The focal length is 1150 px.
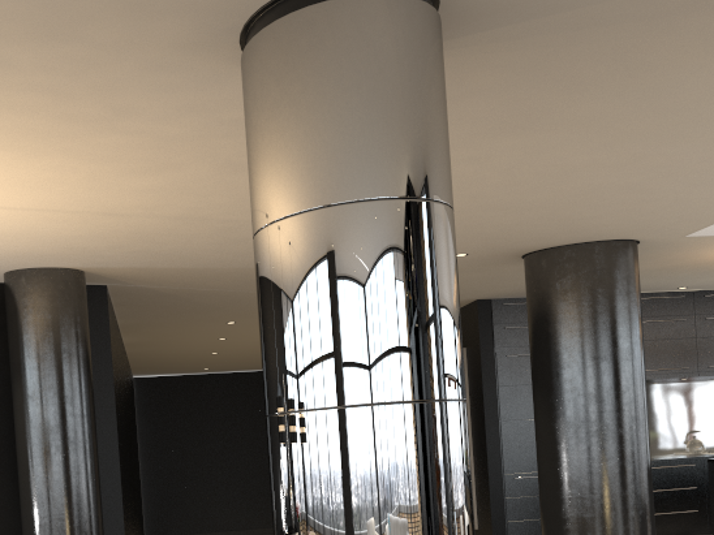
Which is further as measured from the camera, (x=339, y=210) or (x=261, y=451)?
(x=261, y=451)

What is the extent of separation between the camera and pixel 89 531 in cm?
789

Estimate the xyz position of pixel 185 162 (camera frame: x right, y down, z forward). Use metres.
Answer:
(-0.79, -0.47, 5.53)

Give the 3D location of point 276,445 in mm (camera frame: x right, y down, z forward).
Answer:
(-256, 564, 3637)

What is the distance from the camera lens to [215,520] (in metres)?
18.6

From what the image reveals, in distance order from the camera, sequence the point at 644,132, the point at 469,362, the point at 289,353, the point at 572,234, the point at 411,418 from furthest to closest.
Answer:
1. the point at 469,362
2. the point at 572,234
3. the point at 644,132
4. the point at 289,353
5. the point at 411,418

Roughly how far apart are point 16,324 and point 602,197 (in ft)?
13.3

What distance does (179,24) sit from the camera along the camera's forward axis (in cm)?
384

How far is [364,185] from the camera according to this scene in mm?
3430

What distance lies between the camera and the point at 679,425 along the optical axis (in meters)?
12.2

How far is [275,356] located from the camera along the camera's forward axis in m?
3.64

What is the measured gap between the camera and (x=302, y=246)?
11.6 ft

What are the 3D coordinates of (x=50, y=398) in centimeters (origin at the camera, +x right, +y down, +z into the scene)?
(-210, 90, 793)

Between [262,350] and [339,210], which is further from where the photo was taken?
[262,350]

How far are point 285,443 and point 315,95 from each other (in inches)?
41.2

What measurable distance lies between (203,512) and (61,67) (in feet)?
49.8

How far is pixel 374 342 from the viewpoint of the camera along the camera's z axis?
3.36m

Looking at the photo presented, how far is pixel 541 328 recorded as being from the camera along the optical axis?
8.60 m

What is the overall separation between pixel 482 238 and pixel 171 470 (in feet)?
38.6

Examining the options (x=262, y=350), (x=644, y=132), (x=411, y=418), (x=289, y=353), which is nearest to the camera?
(x=411, y=418)

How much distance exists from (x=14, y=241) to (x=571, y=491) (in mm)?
4198

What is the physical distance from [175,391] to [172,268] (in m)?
10.7

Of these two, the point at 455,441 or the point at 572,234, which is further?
the point at 572,234
